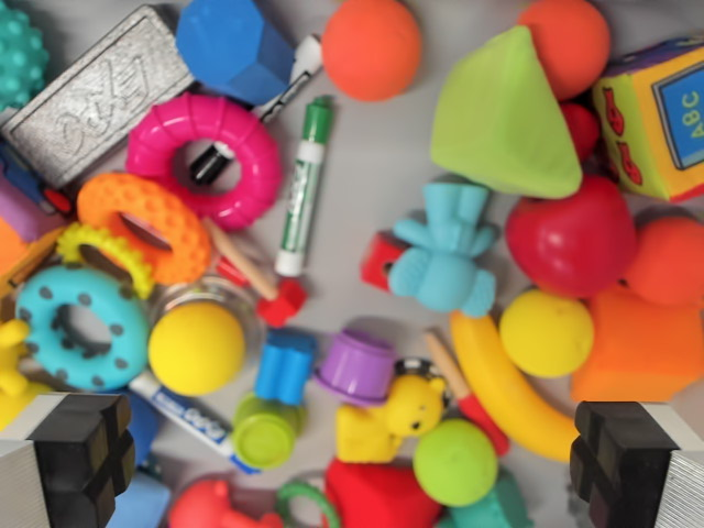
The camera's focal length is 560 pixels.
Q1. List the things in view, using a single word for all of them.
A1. Toys

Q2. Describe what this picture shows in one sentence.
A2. A gripper's jaws hover over a cluttered grey surface scattered with colourful toys, rings, balls, blocks and markers.

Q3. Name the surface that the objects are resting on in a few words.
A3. A plain grey surface

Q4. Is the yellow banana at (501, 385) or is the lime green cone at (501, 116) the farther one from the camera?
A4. the yellow banana

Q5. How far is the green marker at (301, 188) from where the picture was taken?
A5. 377mm

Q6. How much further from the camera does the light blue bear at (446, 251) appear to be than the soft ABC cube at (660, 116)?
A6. 49mm

